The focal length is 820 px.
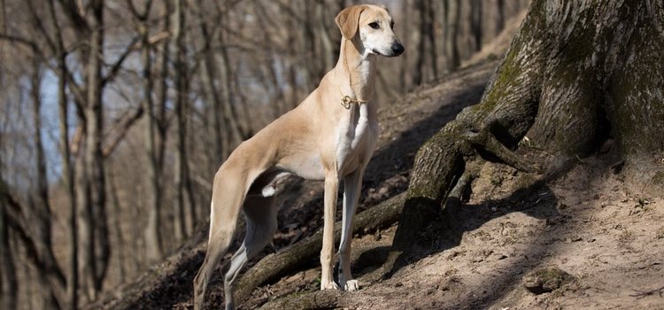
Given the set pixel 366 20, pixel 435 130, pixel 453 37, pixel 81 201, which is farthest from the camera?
pixel 453 37

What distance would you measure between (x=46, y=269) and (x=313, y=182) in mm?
9345

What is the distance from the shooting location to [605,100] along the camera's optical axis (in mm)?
6879

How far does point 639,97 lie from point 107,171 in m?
32.0

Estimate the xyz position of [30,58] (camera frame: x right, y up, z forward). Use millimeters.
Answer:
(-6538, 2083, 17891)

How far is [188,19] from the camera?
81.7 feet

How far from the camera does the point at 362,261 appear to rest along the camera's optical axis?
7277 millimetres

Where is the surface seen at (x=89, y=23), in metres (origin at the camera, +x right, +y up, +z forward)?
(-5.18, 2.81, 17.64)

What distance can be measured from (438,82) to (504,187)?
768cm

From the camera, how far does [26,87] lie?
79.4 feet

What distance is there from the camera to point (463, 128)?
290 inches

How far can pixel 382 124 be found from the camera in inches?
490

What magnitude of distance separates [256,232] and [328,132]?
4.30ft

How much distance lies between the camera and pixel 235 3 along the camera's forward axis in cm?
1800

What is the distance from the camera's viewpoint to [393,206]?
7.67m

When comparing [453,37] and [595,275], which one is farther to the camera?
[453,37]

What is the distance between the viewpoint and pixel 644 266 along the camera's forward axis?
549 centimetres

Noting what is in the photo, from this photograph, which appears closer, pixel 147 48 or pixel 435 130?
pixel 435 130

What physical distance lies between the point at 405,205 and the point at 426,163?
1.34ft

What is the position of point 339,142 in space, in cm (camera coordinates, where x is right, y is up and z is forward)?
(6, 10, 612)

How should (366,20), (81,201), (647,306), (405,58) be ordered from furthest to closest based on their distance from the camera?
(405,58) > (81,201) > (366,20) > (647,306)

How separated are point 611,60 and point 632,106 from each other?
45 cm

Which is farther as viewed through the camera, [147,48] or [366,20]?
[147,48]
